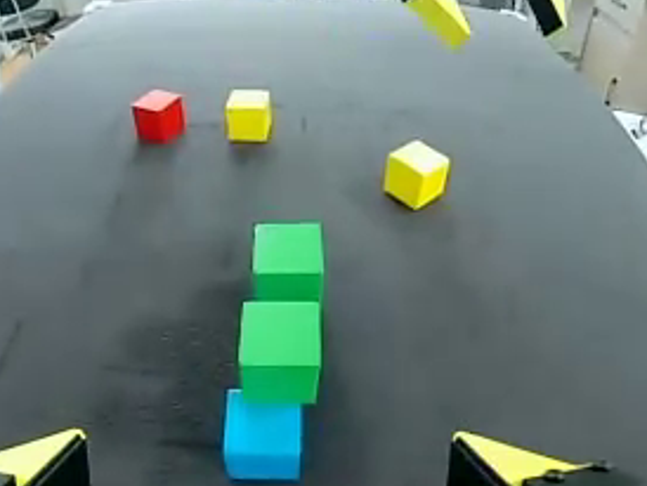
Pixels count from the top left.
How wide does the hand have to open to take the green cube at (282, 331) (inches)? Something like 1.2 inches.
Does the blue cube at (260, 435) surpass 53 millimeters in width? No.
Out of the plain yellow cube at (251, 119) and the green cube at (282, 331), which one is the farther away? the plain yellow cube
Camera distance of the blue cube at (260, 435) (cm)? That's 18.8 centimeters.
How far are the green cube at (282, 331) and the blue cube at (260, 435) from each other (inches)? The distance is about 1.7 inches.
